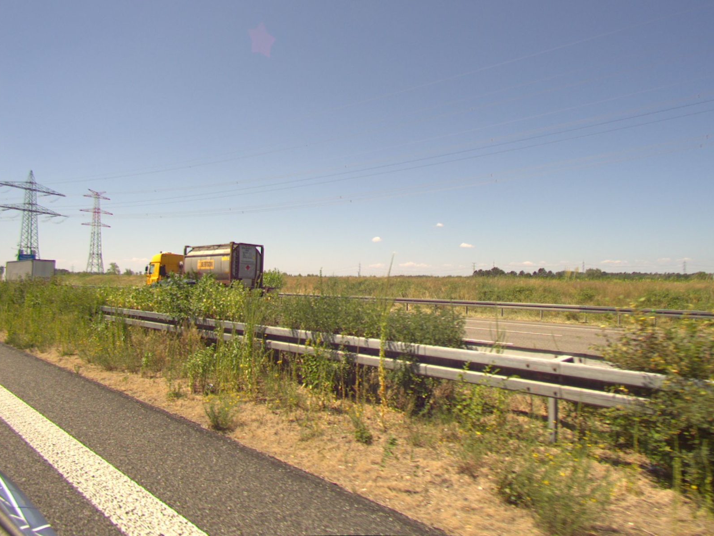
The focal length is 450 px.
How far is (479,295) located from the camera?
27.2m

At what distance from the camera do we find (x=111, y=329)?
10099 mm

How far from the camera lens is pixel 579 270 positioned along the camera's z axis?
2648cm

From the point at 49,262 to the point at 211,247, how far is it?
40.1 metres

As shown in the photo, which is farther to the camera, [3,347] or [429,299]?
[429,299]

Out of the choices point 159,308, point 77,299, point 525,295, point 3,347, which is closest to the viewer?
point 159,308

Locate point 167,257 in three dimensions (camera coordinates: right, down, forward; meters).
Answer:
(-14.50, -0.81, 34.12)

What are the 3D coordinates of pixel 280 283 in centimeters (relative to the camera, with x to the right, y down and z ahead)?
(-497, 99, 2871)

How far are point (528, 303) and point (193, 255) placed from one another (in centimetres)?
2461

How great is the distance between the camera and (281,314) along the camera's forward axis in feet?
21.1

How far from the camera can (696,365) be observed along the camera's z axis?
9.98ft

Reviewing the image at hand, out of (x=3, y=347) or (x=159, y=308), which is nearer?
(x=159, y=308)

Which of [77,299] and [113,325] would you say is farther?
[77,299]

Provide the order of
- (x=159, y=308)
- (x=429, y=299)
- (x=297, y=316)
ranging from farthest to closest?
1. (x=429, y=299)
2. (x=159, y=308)
3. (x=297, y=316)

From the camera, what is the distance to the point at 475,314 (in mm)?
25567

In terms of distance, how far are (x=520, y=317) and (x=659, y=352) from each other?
21.1 m

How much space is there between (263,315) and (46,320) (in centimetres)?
668

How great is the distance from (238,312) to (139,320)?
286 centimetres

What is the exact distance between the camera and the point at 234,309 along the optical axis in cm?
719

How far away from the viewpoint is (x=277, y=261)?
1133 inches

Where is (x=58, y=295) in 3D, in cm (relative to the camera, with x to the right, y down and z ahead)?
(-820, 73, 1225)

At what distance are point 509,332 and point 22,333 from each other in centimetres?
1050

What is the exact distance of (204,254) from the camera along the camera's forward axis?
3073 cm
